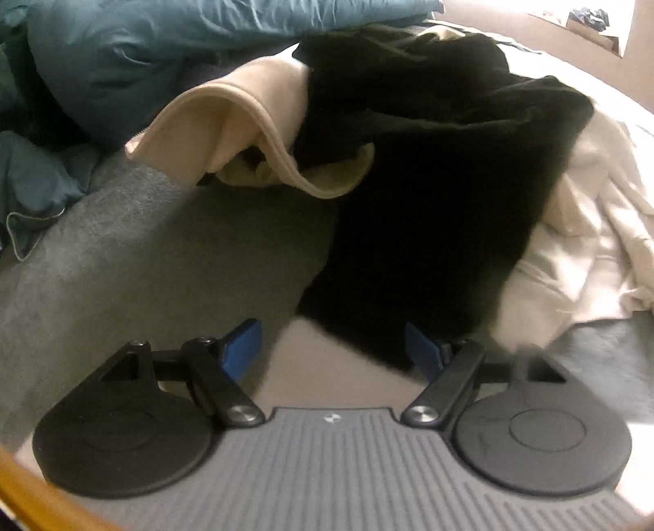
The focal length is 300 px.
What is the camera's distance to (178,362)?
8.3 centimetres

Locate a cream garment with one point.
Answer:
(245, 119)

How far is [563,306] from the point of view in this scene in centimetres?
15.7

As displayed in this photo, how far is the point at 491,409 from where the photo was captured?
58mm

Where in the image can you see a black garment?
[442, 196]

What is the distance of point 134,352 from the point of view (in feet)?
0.259

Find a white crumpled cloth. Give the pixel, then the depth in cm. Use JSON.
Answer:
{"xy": [593, 229], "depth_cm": 17.9}

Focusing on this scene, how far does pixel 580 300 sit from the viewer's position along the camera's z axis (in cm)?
16.2

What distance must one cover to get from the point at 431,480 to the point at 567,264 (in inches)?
7.92

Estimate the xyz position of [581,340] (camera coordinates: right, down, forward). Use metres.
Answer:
(0.161, 0.044, 0.147)

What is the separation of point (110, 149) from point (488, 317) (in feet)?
1.609

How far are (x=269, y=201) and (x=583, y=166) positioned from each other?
29.6 cm

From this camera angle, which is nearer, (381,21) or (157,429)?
(157,429)

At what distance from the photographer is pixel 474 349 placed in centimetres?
9.1

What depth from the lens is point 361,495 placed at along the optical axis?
4.3cm

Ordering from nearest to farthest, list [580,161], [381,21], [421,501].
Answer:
[421,501] < [580,161] < [381,21]

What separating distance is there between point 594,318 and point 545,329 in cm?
5.4

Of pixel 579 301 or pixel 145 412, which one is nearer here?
pixel 145 412

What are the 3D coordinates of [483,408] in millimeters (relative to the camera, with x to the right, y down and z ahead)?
(34, 31, 59)

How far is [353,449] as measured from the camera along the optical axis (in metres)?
0.054
